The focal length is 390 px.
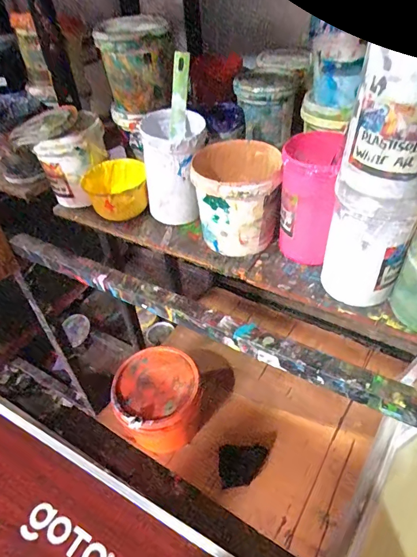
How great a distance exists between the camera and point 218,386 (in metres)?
1.08

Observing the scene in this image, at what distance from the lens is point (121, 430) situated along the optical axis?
3.260 ft

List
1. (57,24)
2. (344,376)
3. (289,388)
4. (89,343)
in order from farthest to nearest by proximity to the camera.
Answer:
(89,343)
(289,388)
(57,24)
(344,376)

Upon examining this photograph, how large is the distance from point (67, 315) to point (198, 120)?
927mm

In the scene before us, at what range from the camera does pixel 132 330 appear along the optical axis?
1155 mm

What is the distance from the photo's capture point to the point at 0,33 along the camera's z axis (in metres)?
0.93

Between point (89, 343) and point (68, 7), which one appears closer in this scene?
point (68, 7)

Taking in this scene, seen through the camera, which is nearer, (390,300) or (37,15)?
(390,300)

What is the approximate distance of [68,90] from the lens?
27.21 inches

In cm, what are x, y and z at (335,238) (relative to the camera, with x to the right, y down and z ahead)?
(14.9, -4.7, 45.9)

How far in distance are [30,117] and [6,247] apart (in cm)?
22.4

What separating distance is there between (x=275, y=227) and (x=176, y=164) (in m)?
0.17

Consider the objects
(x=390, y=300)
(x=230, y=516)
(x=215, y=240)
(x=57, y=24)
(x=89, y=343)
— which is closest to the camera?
(x=390, y=300)

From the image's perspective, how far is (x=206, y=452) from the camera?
3.196 ft

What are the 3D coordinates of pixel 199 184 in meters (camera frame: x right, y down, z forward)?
(-0.012, -0.123, 0.512)

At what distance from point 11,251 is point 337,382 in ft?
1.85

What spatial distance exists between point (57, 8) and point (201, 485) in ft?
3.27

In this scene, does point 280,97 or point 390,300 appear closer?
point 390,300

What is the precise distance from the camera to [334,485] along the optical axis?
2.948 ft

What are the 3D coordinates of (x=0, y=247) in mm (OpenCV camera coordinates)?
(-350, -53, 659)

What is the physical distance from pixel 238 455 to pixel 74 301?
2.398 feet

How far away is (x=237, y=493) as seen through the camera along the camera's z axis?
0.92m

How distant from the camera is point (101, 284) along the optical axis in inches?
22.62
